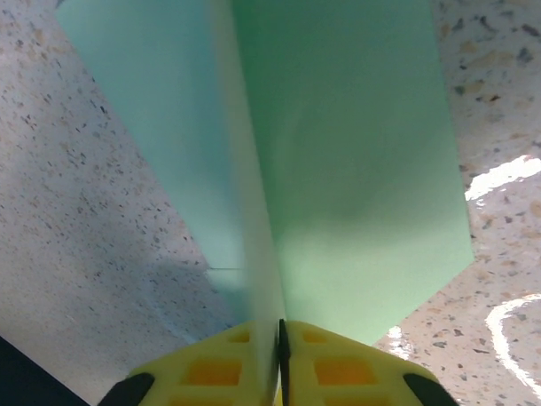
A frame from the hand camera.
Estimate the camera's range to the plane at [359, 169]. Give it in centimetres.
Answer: That's 8.9 cm.
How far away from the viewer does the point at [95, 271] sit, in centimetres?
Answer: 20.6 cm, roughly.
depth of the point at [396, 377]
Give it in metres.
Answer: The camera is 0.060 m from the point at [396, 377].
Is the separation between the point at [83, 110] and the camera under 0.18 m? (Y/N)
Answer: Y
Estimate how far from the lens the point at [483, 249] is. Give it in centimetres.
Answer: 8.8 cm.
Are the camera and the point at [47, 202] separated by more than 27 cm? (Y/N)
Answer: N
